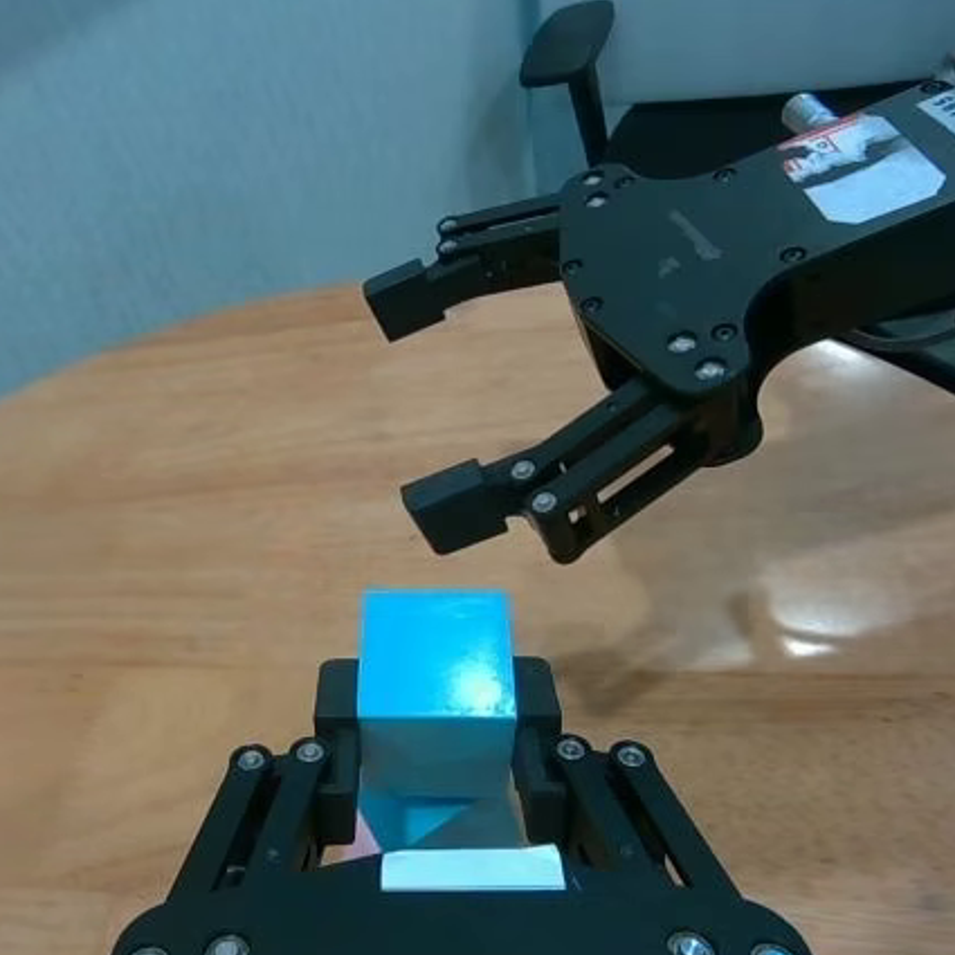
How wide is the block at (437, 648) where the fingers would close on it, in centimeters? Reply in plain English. roughly 2.8 cm
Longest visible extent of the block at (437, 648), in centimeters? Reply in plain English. Maybe 4.1 cm.
